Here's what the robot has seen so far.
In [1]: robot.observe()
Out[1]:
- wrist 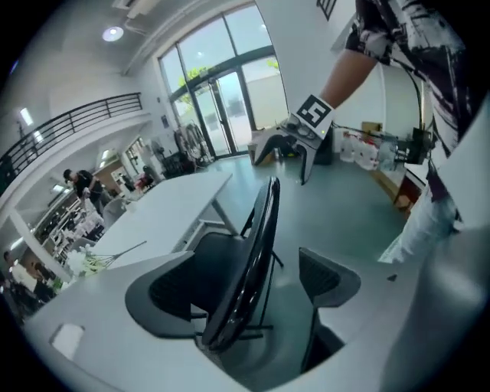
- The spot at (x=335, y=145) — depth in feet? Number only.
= 7
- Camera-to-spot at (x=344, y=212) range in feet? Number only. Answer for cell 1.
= 3
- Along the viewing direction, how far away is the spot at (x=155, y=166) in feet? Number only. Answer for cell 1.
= 12
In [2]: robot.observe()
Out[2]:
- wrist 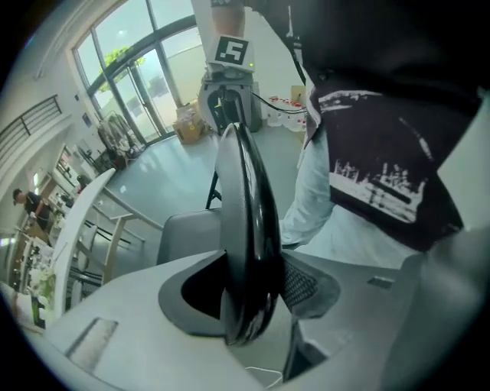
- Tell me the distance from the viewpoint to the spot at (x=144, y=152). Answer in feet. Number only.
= 8
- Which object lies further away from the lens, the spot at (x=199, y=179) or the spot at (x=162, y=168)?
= spot at (x=162, y=168)
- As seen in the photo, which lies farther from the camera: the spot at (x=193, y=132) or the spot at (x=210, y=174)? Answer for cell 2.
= spot at (x=193, y=132)
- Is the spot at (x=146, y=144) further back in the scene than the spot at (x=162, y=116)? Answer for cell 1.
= yes
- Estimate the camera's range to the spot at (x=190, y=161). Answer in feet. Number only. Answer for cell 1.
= 11
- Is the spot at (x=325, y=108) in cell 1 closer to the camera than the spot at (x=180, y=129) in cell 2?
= yes
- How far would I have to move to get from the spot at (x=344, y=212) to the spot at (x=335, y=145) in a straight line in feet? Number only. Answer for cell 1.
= 6
